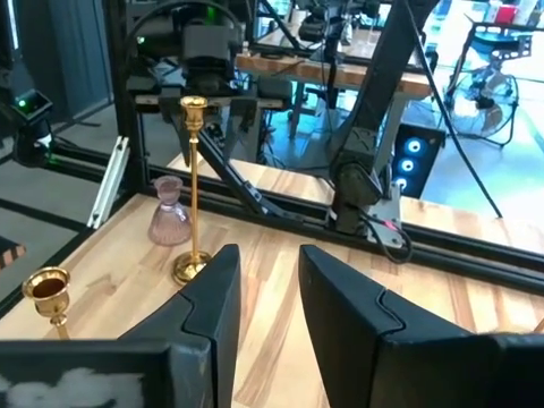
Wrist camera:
**Question:** I need to know which of the point at <178, 255> and the point at <64, 121> is farther from the camera. Tell me briefly.
**Answer:** Probably the point at <64, 121>.

**Question:** Please tell me whether the point at <144, 142> or the point at <294, 52> is farther from the camera. Tell me briefly.
**Answer:** The point at <294, 52>.

**Question:** Distance of the point at <357, 166> relative to the point at <133, 304>? (Unit: centimetres) Tell me briefly.
**Answer:** Close to 34.0 cm.

**Question:** How far away does the point at <133, 304> sit from the point where this was shot? (Unit: centimetres) Tell me briefly.
**Answer:** Looks like 44.2 cm.

**Question:** is the point at <357, 166> further away than 90 cm from cam
(yes/no)
**Answer:** No.

